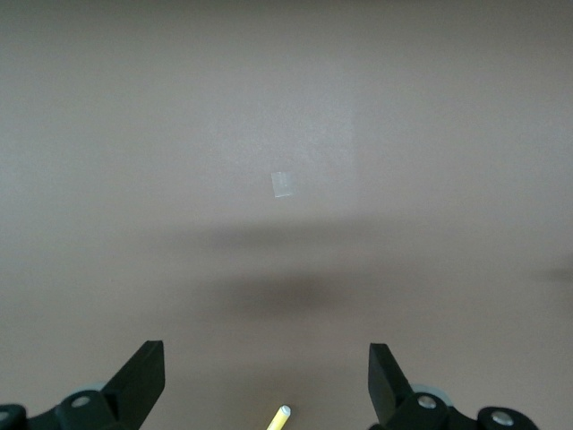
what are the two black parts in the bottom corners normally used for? They're gripper fingers, used for grasping and holding objects.
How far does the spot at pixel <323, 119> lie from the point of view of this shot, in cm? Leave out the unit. 42.1
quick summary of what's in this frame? A mostly bare greyish surface with a small pale square patch on it, two black gripper fingers at the lower corners, and the tip of a thin yellow object at the bottom edge.
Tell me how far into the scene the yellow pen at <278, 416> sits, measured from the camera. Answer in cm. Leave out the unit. 45.6
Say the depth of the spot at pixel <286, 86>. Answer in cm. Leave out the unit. 41.7
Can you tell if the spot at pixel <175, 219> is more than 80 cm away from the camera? no
